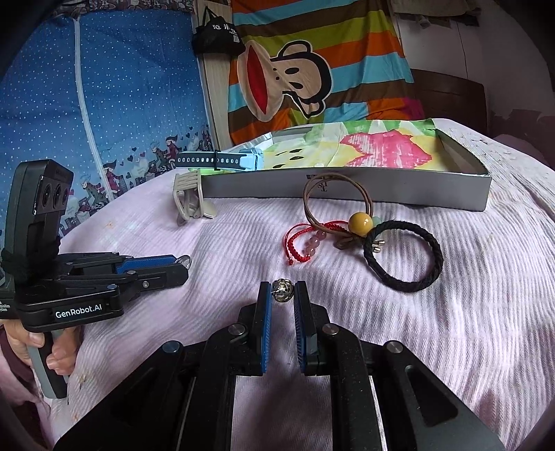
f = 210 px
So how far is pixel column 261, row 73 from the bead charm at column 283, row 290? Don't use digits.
one hundred fifty-four centimetres
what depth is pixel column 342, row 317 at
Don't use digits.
eleven centimetres
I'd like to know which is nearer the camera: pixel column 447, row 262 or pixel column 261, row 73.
pixel column 447, row 262
